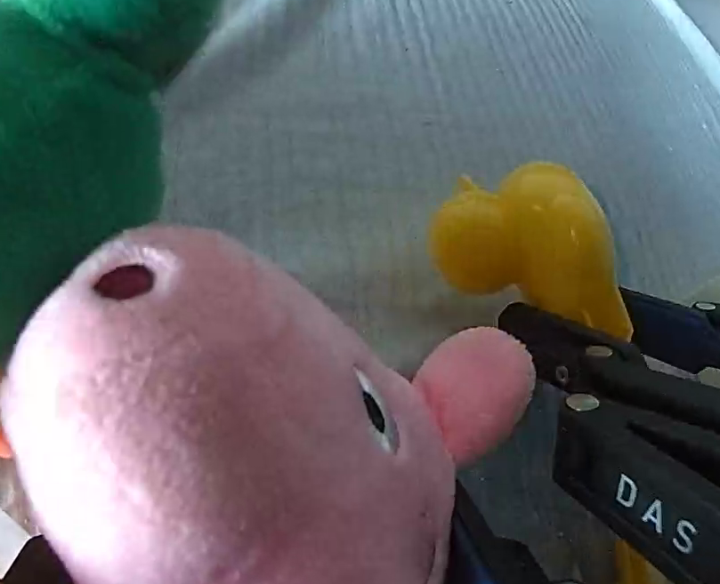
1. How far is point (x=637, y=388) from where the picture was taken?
I'd say 0.11 m.
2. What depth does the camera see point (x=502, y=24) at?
Point (x=502, y=24) sits about 0.28 m away.
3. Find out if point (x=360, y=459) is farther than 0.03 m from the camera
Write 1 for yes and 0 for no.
1
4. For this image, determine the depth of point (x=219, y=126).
The camera is 0.20 m from point (x=219, y=126).
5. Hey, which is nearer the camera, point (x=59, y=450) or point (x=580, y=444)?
Point (x=59, y=450) is closer.
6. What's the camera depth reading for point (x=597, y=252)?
Looks like 0.15 m.
